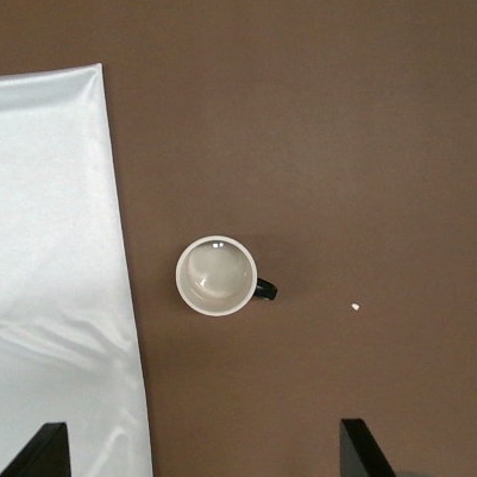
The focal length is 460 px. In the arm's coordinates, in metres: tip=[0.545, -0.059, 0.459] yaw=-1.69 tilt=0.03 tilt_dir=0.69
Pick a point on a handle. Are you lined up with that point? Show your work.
Handle: at (265, 290)
Going straight down, the gripper lands at: (231, 271)
Error right in the picture ≈ 0.045 m
Error up in the picture ≈ -0.025 m
Picture right, in the arm's axes = (cos(yaw), sin(yaw)) = (cos(-1.69), sin(-1.69)) = (-0.119, -0.993)
Picture up, in the arm's axes = (-sin(yaw), cos(yaw)) = (0.993, -0.119)
Move = error right * picture right + error up * picture up = 0.045 * (-0.119, -0.993) + (-0.025) * (0.993, -0.119) = (-0.030, -0.042) m
New position = tip + move = (0.545, -0.059) + (-0.030, -0.042) = (0.515, -0.101) m
Distance to move = sqrt((-0.030)^2 + (-0.042)^2) = 0.052 m
Lined up (within 0.02 m)? 0.052 >= 0.02, so no
